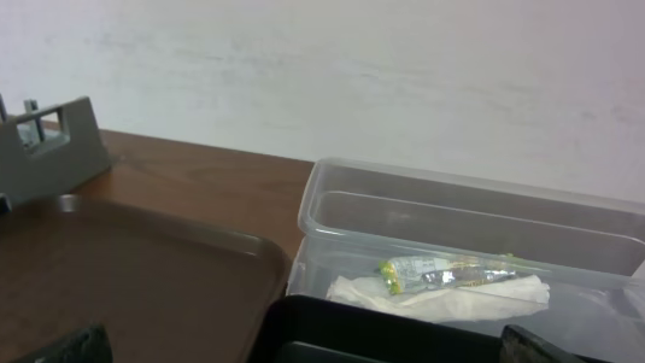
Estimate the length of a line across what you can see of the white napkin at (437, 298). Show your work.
Physical span ≈ 19.4 cm
Opposite edges: (329, 299), (549, 298)
Span in pixels = √((549 − 329)² + (299 − 298)²) = 220 px
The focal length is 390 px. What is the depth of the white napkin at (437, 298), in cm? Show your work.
Depth = focal length × physical span / span in pixels = 390 × 19.4 / 220 = 34.4 cm
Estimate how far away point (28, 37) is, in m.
0.606
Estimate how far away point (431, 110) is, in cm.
55.3
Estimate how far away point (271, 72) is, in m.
0.567
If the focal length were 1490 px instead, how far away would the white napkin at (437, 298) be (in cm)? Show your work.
Depth = focal length × physical span / span in pixels = 1490 × 19.4 / 220 = 131.4 cm
